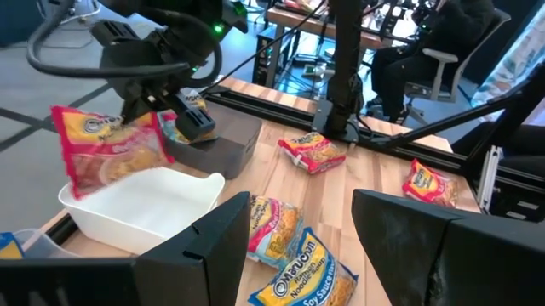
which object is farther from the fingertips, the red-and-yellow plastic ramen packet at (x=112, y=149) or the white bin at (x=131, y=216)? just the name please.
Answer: white bin
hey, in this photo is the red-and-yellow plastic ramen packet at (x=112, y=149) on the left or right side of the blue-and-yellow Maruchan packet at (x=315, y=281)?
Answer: left
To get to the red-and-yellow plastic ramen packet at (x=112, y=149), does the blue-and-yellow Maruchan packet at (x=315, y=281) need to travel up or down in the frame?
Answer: up
